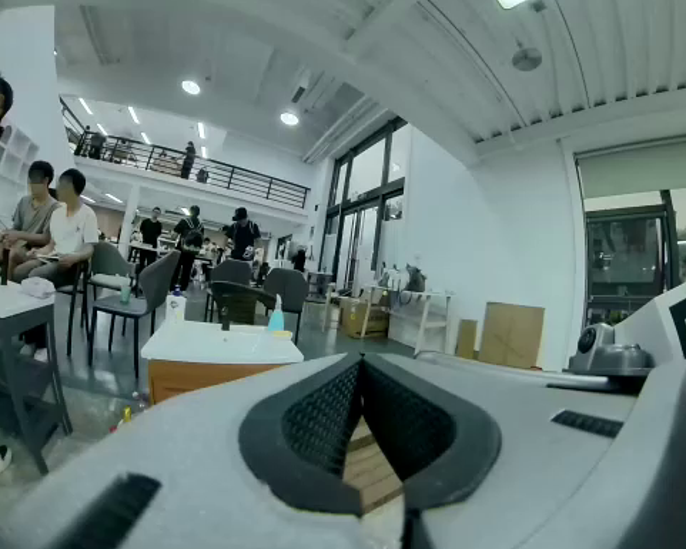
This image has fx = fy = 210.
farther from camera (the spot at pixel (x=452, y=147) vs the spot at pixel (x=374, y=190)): The spot at pixel (x=374, y=190)
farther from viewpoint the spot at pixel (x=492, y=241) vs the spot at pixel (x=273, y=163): The spot at pixel (x=273, y=163)
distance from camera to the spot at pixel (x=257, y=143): 588 centimetres
